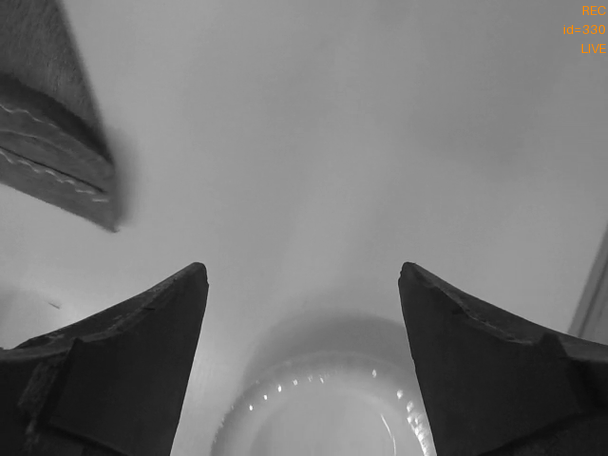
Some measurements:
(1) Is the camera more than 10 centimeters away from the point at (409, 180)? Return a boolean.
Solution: True
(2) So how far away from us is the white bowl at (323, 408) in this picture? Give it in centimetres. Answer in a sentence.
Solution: The scene depth at the white bowl at (323, 408) is 32.3 centimeters.
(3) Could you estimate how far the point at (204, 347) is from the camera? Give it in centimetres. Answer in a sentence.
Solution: The range from the camera to the point at (204, 347) is 33.2 centimeters.
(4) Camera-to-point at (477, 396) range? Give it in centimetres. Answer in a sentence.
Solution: Along the camera's viewing axis, the point at (477, 396) is 8.3 centimeters out.
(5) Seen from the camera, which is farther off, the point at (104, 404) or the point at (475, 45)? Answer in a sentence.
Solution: Checking the point at (104, 404) against the point at (475, 45), the farther from the camera turns out to be the point at (475, 45).
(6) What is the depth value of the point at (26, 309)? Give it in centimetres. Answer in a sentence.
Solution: Measured from the camera, the point at (26, 309) is 32.5 centimeters away.
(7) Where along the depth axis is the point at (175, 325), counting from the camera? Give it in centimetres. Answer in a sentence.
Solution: From the lens, the point at (175, 325) is about 11.1 centimeters away.
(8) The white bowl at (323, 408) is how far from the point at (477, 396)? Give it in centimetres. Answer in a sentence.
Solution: The real-world distance between the point at (477, 396) and the white bowl at (323, 408) is approximately 26.9 centimeters.
